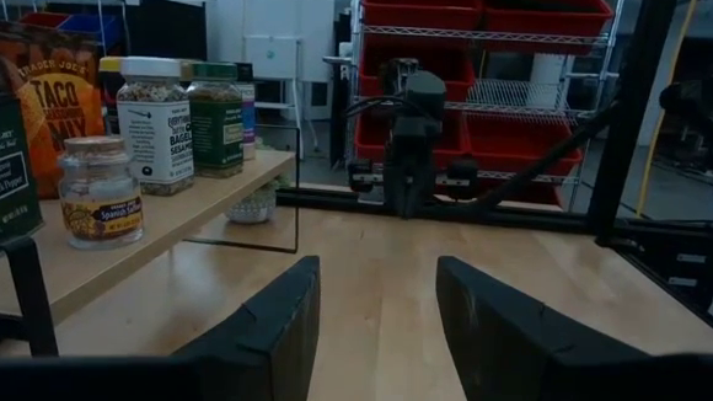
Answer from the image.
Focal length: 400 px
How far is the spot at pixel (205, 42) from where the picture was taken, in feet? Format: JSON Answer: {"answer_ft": 15.3}
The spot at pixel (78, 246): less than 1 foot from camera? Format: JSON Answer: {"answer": true}
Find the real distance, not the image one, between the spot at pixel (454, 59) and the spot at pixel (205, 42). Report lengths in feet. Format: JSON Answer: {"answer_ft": 11.8}
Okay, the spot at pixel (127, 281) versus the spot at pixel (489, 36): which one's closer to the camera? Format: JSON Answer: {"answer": "spot at pixel (127, 281)"}
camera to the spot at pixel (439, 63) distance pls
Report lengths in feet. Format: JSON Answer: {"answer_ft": 6.9}
